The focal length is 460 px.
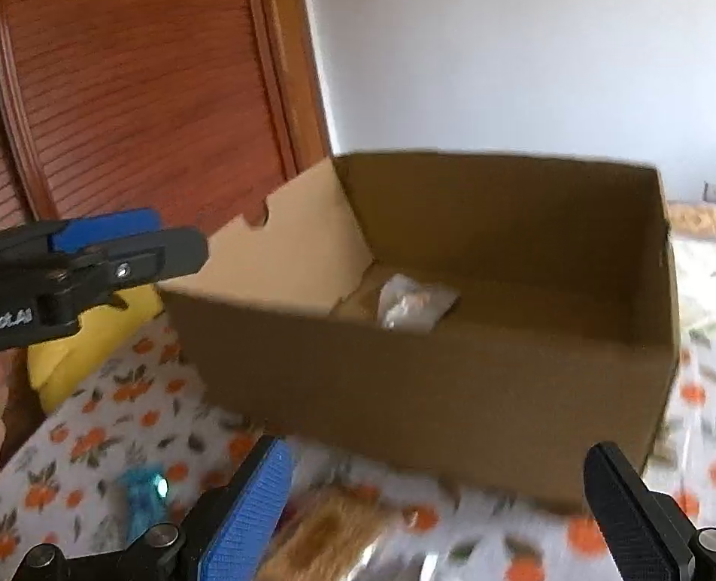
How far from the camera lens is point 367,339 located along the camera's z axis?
8.10 inches

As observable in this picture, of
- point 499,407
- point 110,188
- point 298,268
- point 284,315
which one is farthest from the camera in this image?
point 110,188

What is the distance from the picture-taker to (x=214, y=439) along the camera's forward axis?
32.8 centimetres

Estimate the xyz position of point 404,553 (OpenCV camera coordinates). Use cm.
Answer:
(2.1, 14.3, 22.2)

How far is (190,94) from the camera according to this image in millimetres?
932

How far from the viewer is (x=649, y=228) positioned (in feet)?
0.985

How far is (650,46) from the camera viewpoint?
52.58 inches

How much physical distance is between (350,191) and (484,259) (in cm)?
14.8

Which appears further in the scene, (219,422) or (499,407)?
(219,422)

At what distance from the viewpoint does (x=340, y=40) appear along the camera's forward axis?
1.988m

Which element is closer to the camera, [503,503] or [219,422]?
[503,503]

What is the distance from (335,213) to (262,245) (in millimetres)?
100

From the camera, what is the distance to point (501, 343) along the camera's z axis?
171 millimetres

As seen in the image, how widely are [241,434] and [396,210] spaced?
0.247 m

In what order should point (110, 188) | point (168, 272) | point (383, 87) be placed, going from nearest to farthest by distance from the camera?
point (168, 272)
point (110, 188)
point (383, 87)

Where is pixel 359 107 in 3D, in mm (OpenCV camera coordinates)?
(-18, -898, 2150)

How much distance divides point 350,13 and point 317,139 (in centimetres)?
63.4

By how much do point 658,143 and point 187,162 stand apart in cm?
170.5

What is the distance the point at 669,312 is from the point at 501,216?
0.233 metres

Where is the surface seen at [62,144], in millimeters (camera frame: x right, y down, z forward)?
(-552, -269, 694)

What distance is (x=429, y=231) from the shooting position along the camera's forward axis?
0.432m

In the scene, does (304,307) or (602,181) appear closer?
(602,181)

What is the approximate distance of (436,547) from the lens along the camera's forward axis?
0.724ft
